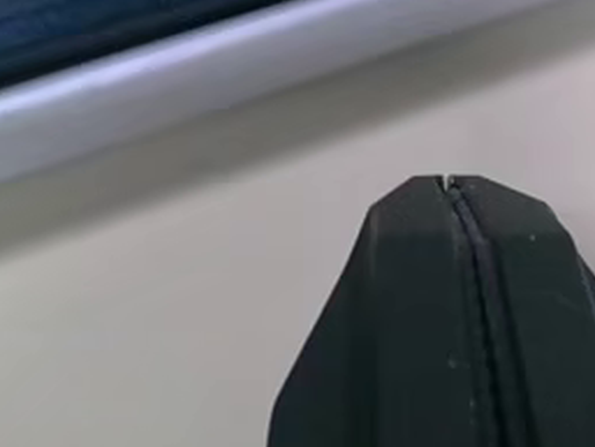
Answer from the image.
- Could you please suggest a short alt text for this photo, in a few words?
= Black gripper over a plain pale surface
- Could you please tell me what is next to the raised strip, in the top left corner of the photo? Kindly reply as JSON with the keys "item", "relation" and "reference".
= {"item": "dark blue area", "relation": "next to", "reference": "raised strip"}
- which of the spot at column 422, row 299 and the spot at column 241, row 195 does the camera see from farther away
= spot at column 241, row 195
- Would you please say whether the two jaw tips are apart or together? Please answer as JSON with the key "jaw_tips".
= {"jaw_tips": "together"}
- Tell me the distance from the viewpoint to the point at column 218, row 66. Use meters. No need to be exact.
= 0.11
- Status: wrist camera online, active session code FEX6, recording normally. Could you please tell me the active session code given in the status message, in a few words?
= FEX6
